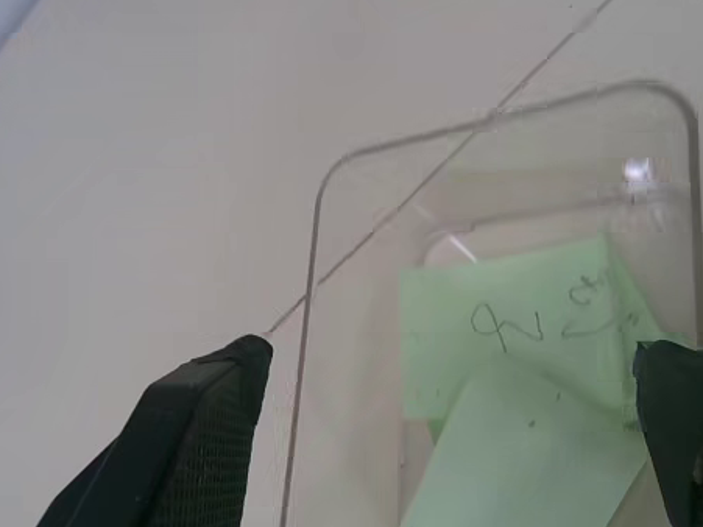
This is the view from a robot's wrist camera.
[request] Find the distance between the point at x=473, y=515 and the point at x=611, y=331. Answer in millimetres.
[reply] 62 mm.
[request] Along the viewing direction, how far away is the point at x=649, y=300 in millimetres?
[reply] 162 mm.
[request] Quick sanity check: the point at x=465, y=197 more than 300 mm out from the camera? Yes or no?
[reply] No.
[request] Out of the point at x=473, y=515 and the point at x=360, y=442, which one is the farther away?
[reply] The point at x=360, y=442.
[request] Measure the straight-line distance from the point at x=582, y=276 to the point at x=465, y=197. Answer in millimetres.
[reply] 59 mm.
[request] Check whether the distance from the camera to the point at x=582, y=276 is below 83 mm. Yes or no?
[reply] No.
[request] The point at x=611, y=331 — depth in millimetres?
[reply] 155 mm.
